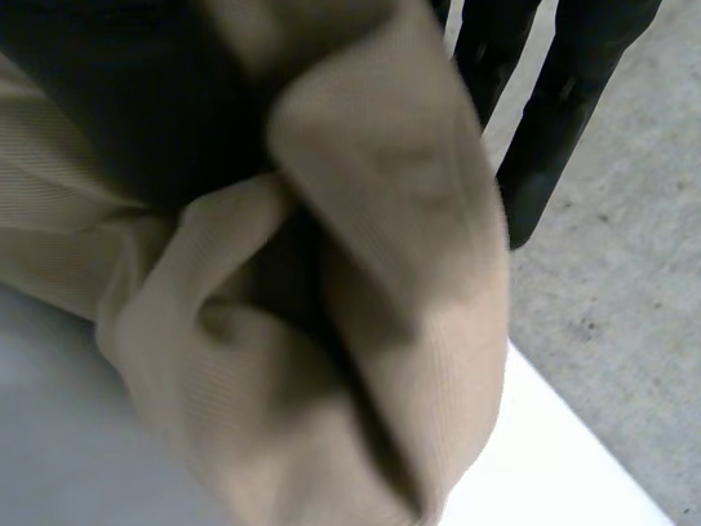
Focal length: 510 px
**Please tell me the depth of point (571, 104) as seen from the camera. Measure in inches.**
4.5in.

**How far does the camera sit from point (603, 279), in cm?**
55.1cm.

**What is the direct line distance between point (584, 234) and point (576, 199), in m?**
0.040m.

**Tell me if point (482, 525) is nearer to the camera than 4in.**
No.

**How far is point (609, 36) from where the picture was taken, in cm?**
10.4cm.

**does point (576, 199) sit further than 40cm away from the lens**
Yes.

